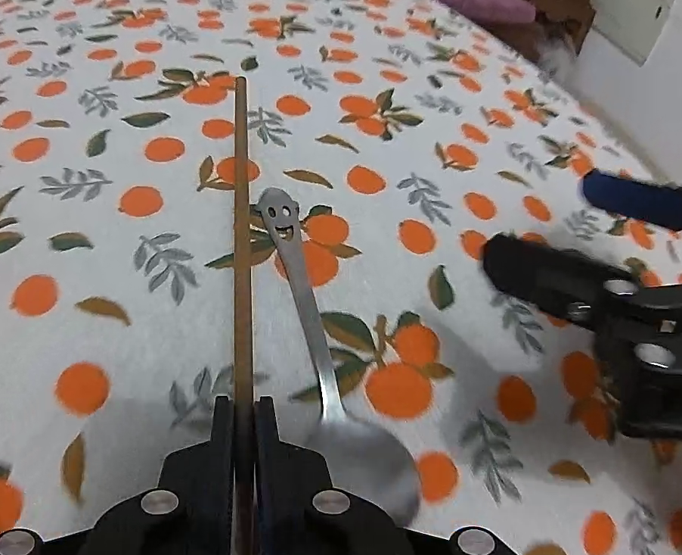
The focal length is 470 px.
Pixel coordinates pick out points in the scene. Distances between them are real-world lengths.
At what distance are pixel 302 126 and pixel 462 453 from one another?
19.4 cm

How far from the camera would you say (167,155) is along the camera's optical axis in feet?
0.74

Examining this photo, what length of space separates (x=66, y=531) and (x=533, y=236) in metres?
0.26

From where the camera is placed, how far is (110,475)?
130 millimetres

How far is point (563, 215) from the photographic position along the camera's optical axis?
27.5 cm

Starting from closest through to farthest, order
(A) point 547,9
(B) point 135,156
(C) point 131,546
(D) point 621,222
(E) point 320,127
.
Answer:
(C) point 131,546, (B) point 135,156, (E) point 320,127, (D) point 621,222, (A) point 547,9

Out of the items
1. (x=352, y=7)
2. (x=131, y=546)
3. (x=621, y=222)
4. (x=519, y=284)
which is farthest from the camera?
(x=352, y=7)

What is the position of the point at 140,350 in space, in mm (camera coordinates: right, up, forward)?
(-74, -27, 160)

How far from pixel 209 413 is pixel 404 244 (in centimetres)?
12.1

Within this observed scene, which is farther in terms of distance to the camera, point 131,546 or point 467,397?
point 467,397

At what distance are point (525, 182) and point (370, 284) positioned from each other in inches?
5.93

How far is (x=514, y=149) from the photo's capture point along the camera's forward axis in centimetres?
30.6

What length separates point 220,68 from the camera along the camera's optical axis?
28.9 centimetres

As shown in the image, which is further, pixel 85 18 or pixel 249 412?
pixel 85 18

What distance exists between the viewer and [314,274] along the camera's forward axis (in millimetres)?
200

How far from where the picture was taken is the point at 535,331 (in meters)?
0.21

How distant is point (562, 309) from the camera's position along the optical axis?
119 mm

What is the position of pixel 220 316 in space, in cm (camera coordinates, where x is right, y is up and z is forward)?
(-4.7, -1.5, 17.7)

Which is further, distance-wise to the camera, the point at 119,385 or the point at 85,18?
the point at 85,18

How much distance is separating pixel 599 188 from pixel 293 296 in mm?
154

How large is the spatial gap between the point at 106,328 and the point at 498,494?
0.544ft

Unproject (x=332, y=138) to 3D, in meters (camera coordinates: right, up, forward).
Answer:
(-0.003, 0.080, 0.262)

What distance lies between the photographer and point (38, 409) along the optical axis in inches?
5.33
